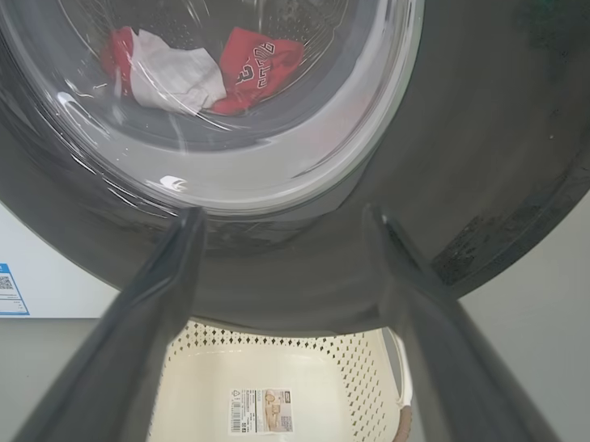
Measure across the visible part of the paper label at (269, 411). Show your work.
Real size: about 8.1 cm
Opposite edges: (230, 412), (292, 411)
Size in the image = sqrt((292 - 230)^2 + (412 - 411)^2) = 62 px
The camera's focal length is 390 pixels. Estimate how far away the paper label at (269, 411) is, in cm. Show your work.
Distance = focal length * real size / size in the image = 390 * 8.1 / 62 = 51.0 cm
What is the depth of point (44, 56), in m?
0.36
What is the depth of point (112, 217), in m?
0.39
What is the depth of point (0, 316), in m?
0.54
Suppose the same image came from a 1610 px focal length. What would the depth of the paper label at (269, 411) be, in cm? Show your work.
Distance = focal length * real size / size in the image = 1610 * 8.1 / 62 = 210.3 cm
